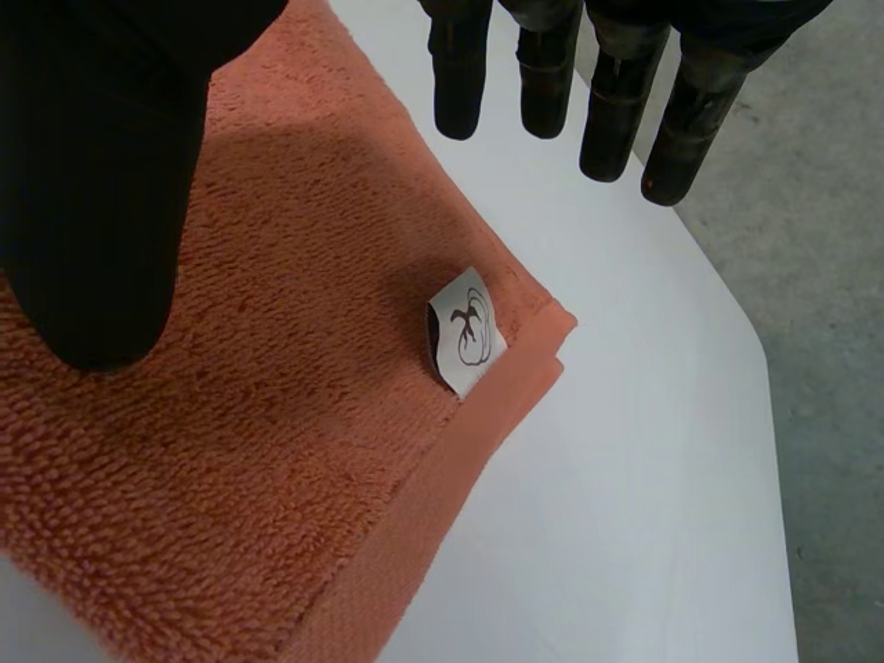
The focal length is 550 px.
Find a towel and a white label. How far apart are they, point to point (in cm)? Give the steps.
Towel: at (250, 416), depth ≈ 11.8 cm
White label: at (463, 333), depth ≈ 17.9 cm
Offset in the image plane ≈ 5.2 cm
Depth offset = 17.9 - 11.8 = 6.1 cm
Total distance = √(offset in the image plane² + depth offset²) = √(5.2² + 6.1²) = 8.0 cm
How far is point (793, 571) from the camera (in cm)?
75.7
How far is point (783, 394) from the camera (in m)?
0.651
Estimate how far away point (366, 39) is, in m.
0.258
